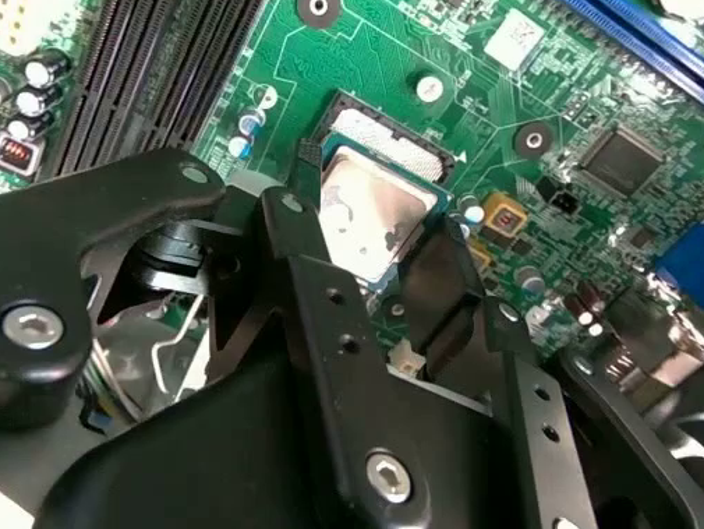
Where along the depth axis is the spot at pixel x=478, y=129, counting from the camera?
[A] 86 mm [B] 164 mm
B
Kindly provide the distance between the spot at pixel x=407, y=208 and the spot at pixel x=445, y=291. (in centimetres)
2.7 cm
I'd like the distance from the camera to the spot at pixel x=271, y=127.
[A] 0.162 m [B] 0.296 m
A
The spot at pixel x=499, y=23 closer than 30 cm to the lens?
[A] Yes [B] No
A
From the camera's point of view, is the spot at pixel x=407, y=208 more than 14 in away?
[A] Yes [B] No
B
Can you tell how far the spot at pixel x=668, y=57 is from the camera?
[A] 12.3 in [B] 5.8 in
B
